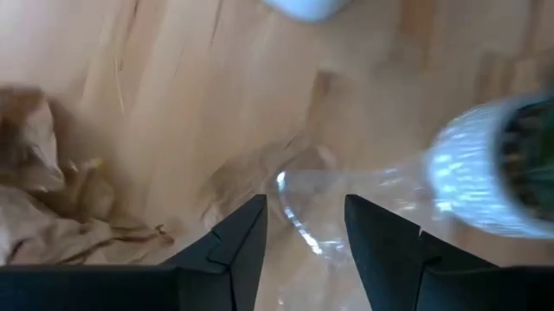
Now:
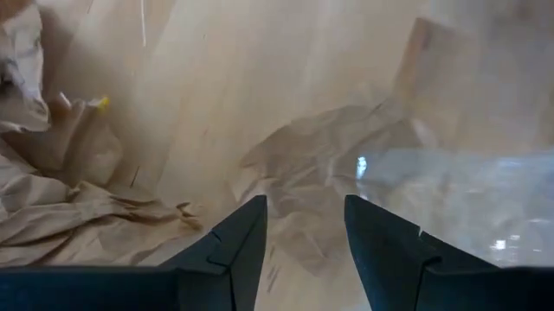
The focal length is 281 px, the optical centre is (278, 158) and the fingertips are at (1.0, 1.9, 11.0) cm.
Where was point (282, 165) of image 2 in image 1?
[227, 190]
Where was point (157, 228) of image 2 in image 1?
[144, 244]
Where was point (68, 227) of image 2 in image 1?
[84, 250]
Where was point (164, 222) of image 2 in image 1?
[148, 239]
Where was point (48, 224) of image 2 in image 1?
[70, 250]
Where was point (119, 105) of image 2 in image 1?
[109, 161]
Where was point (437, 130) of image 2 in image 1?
[337, 151]
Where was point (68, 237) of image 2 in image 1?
[85, 256]
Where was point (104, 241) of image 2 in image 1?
[107, 256]
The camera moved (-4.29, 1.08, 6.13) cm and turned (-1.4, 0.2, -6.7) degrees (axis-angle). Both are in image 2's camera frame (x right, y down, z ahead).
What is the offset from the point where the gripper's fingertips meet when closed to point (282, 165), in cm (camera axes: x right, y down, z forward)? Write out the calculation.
Match in image 1: (227, 190)
Lens distortion: small
With the camera's turn undone = (227, 190) rotated by (1.4, -0.2, 6.7) degrees = (223, 177)
Parallax in x = 223 - 282 = -59 px
Pixels from centre = 223 - 278 = -55 px
Depth = (focal length * move right - pixels from centre * move ahead) / parallax = (281 * (-4.29) - (-55) * 6.13) / (-59) = (-1205.49 - (-337.15)) / (-59) = -868.34 / (-59) = 14.7 cm
Right of the camera = (x - centre x) * depth / focal length = (282 - 278) * 14.7 / 281 = 0.2 cm
Down from the camera = (y - centre y) * depth / focal length = (165 - 158) * 14.7 / 281 = 0.4 cm
Offset = (right, down, depth) - fingertips = (0.2, 0.4, 14.7) - (1.0, 1.9, 11.0) = (-0.8, -1.5, 3.7) cm
Would closing now pinch that exact spot? no
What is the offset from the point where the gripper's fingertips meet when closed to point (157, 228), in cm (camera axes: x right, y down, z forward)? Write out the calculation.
Match in image 1: (144, 244)
Lens distortion: small, but the point shifts too little to triangulate reliably
Depth ≈ 13.2 cm
Right of the camera = (x - centre x) * depth / focal length = (157 - 278) * 13.2 / 281 = -5.7 cm
Down from the camera = (y - centre y) * depth / focal length = (228 - 158) * 13.2 / 281 = 3.3 cm
Offset = (right, down, depth) - fingertips = (-5.7, 3.3, 13.2) - (1.0, 1.9, 11.0) = (-6.7, 1.4, 2.2) cm
Would closing now pinch that exact spot? no
